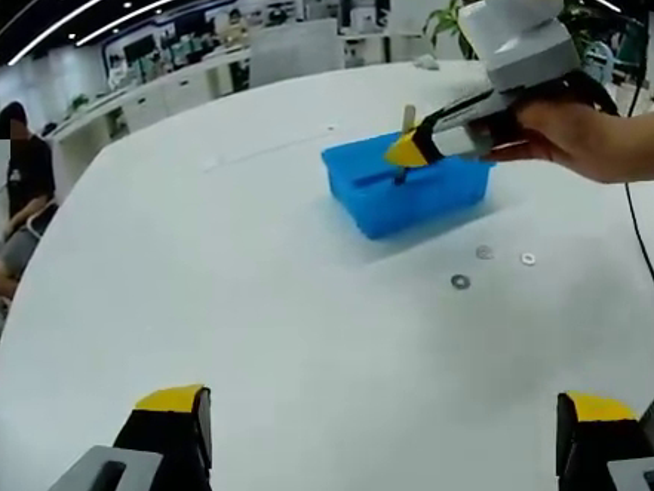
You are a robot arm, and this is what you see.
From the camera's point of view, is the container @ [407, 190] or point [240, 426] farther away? the container @ [407, 190]
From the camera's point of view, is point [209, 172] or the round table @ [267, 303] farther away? point [209, 172]
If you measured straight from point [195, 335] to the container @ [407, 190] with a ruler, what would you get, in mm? 236 mm
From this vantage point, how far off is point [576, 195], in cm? 31.4 cm
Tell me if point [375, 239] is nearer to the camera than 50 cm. yes
